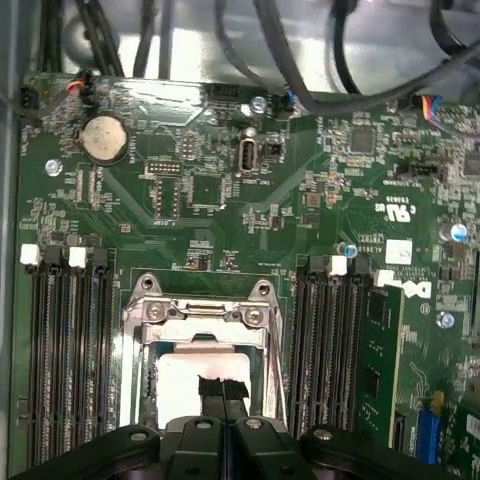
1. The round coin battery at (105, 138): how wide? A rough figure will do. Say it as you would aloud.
two centimetres
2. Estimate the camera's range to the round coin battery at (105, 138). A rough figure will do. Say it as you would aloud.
eighteen centimetres
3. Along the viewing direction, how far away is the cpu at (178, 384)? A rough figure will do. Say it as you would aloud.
eighteen centimetres
